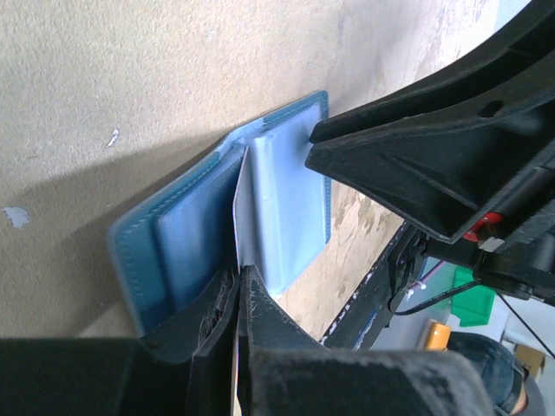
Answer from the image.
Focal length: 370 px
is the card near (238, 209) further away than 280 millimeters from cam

No

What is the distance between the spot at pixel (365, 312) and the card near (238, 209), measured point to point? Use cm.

27.3 centimeters

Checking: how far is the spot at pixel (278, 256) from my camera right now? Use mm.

200 millimeters

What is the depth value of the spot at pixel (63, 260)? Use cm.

11.6 centimeters

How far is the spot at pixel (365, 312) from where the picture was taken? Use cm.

39.1 centimeters

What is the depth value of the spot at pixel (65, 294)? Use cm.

11.9 centimeters

